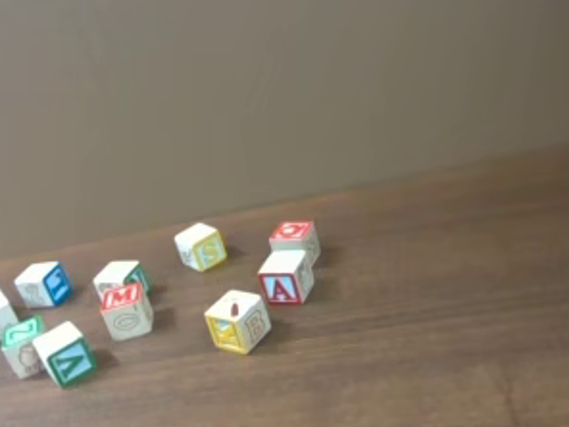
Q1. Scrolling through this picture from its lower end, which of the baseball-marked cube near (41, 283) or the football-marked cube near (68, 358) do you come across first?
A1. the football-marked cube

Q2. Which side of the frame should the arm head for if it wants to avoid the baseball-marked cube near (41, 283): right or left?
A2. right

Q3. If the image were flipped vertically, which would be further left, the football-marked cube near (68, 358) or the ball-marked cube near (285, 274)?
A3. the football-marked cube

Q4. Would pulling the baseball-marked cube near (41, 283) toward the ball-marked cube near (285, 274) mean dragging it to the left in the image?
A4. no

